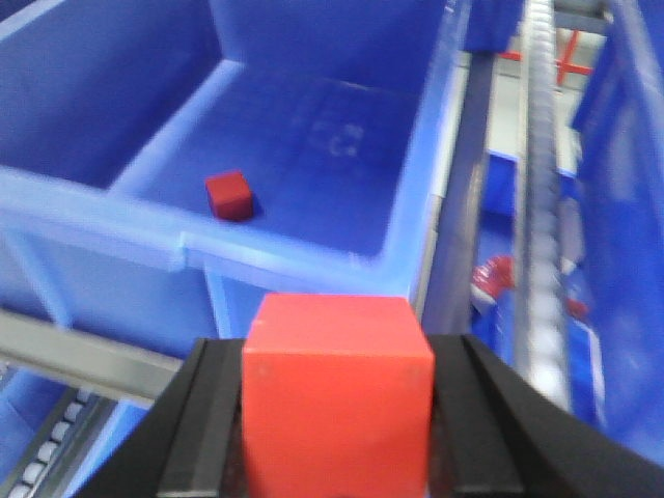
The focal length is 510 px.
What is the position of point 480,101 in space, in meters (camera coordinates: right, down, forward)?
(0.188, -0.164, 0.647)

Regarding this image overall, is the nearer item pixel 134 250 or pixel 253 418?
pixel 253 418

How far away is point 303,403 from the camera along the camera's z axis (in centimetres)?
9.0

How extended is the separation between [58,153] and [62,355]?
7.29 inches

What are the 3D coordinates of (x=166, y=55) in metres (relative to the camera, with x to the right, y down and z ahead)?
(-0.196, -0.210, 0.613)

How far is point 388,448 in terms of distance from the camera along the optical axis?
9.4 centimetres

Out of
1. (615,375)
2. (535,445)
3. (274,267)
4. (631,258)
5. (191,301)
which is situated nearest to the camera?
(535,445)

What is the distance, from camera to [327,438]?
0.304ft

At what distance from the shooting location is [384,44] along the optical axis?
64.8cm

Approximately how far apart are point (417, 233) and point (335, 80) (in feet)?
1.556

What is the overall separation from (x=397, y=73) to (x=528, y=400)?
0.634 metres

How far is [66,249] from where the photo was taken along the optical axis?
32.9cm

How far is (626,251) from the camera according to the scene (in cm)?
43.0

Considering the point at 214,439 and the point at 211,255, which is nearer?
the point at 214,439

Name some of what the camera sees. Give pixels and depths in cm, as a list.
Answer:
- bright red cube (337, 398): 9.0 cm
- roller track (540, 206): 56.8 cm
- dark blue crate (301, 254): 26.4 cm
- rail (84, 358): 41.2 cm

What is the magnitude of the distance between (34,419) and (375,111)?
0.767 meters

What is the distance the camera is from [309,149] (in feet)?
1.962

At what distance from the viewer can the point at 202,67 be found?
2.296 ft
